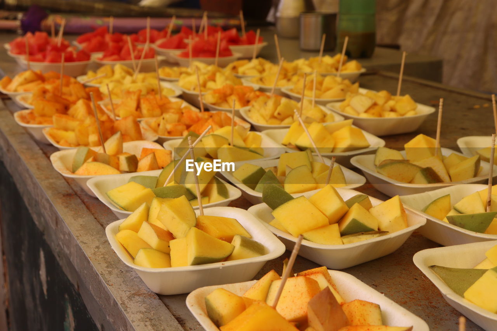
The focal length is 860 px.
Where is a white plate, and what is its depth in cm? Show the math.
Position in the image: (342, 250)
Edge pixels: (248, 210), (404, 241)
Apparent size = √((404 − 248)² + (241 − 210)²) = 159 px
Actual size ≈ 13.8 cm
Distance from the camera = focal length × actual size ÷ apparent size = 860 × 13.8 ÷ 159 = 74.6 cm
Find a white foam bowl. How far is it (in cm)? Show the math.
Position in the image: (204, 271)
Edge pixels: (124, 263), (284, 247)
Apparent size = √((284 − 124)² + (263 − 247)²) = 161 px
Actual size ≈ 13.1 cm
Distance from the camera = focal length × actual size ÷ apparent size = 860 × 13.1 ÷ 161 = 70.0 cm
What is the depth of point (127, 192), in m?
0.815
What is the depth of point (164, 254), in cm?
71.2
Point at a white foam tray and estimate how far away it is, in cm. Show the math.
Position in the image: (343, 288)
Edge pixels: (186, 297), (427, 325)
Apparent size = √((427 − 186)² + (325 − 297)²) = 243 px
Actual size ≈ 18.3 cm
Distance from the camera = focal length × actual size ÷ apparent size = 860 × 18.3 ÷ 243 = 64.8 cm
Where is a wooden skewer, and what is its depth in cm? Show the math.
Position in the image: (195, 178)
Edge pixels: (190, 136), (202, 214)
Apparent size = √((202 − 190)² + (214 − 136)²) = 79 px
Actual size ≈ 6.9 cm
Distance from the camera = focal length × actual size ÷ apparent size = 860 × 6.9 ÷ 79 = 75.1 cm
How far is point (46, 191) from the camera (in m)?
0.936
